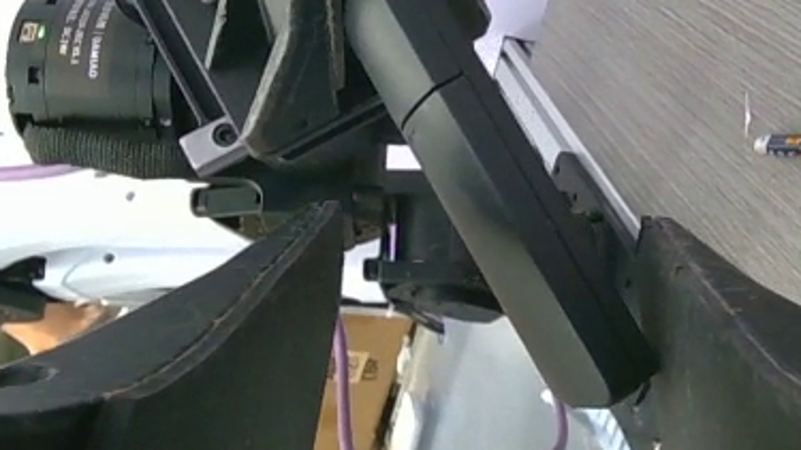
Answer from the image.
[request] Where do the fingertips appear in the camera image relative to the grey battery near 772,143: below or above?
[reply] below
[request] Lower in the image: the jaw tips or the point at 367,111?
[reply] the jaw tips
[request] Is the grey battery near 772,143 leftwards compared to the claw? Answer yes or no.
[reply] no
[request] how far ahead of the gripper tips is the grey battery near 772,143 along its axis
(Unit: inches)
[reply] 6 in
